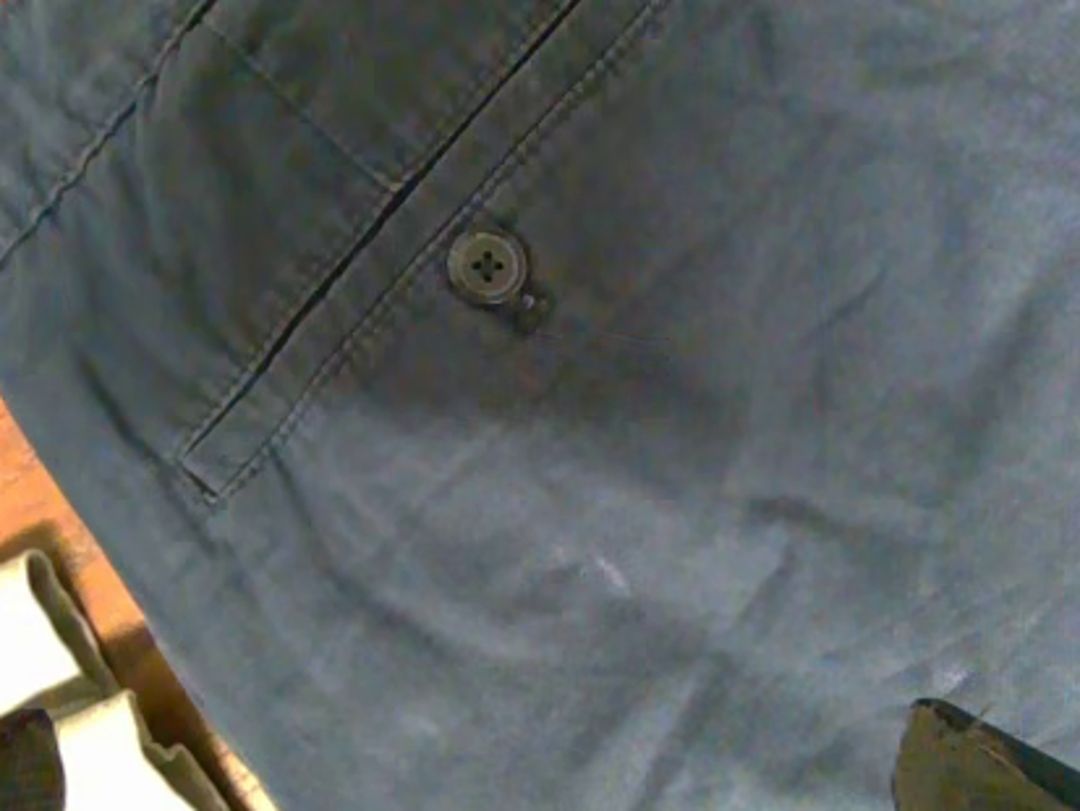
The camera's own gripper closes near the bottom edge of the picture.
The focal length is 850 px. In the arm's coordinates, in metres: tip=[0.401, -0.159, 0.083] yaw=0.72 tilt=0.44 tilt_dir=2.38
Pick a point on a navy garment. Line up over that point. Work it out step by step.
Navy garment: at (568, 569)
Going straight down, the gripper lands at: (487, 646)
Error right in the picture ≈ 0.016 m
Error up in the picture ≈ 0.017 m
Picture right, in the arm's axes = (cos(yaw), sin(yaw)) = (cos(0.72), sin(0.72)) = (0.752, 0.659)
Picture up, in the arm's axes = (-sin(yaw), cos(yaw)) = (-0.659, 0.752)
Move = error right · picture right + error up · picture up = 0.016 · (0.752, 0.659) + 0.017 · (-0.659, 0.752) = (0.001, 0.023) m
Target = tip + move = (0.401, -0.159) + (0.001, 0.023) = (0.402, -0.136) m
Distance to move = √(0.001² + 0.023²) = 0.023 m
Lined up before the move (within 0.02 m)? 0.023 ≥ 0.02, so no
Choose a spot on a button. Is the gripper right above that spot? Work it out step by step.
Button: at (487, 255)
Going straight down, the gripper lands at: (487, 646)
Error right in the picture ≈ 0.000 m
Error up in the picture ≈ 0.077 m
Picture right, in the arm's axes = (cos(yaw), sin(yaw)) = (cos(0.72), sin(0.72)) = (0.752, 0.659)
Picture up, in the arm's axes = (-sin(yaw), cos(yaw)) = (-0.659, 0.752)
Move = error right · picture right + error up · picture up = 0.000 · (0.752, 0.659) + 0.077 · (-0.659, 0.752) = (-0.051, 0.058) m
Target = tip + move = (0.401, -0.159) + (-0.051, 0.058) = (0.350, -0.101) m
Distance to move = √((-0.051)² + 0.058²) = 0.077 m
Lined up (within 0.02 m)? 0.077 ≥ 0.02, so no
